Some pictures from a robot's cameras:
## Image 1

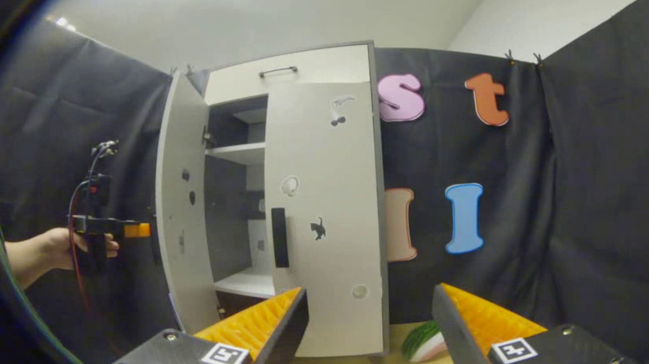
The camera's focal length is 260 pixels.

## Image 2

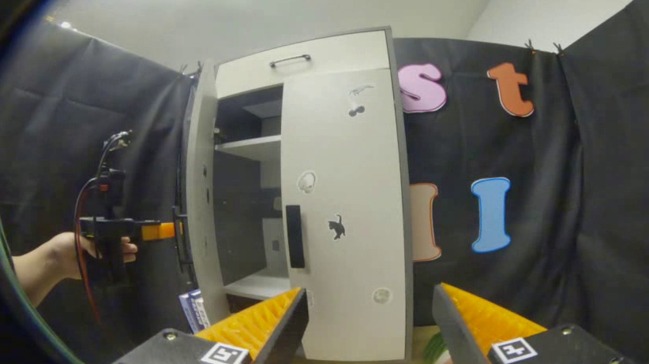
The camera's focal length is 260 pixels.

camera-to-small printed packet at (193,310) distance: 694 mm
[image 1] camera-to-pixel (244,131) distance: 932 mm
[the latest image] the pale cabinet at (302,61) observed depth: 611 mm
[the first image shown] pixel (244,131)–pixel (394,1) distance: 2040 mm
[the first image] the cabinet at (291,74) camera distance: 666 mm
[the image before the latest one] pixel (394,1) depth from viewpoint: 1693 mm
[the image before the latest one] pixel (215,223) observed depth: 725 mm
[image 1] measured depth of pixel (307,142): 622 mm
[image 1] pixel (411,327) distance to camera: 866 mm
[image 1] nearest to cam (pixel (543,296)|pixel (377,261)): Pixel (377,261)
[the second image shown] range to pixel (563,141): 672 mm
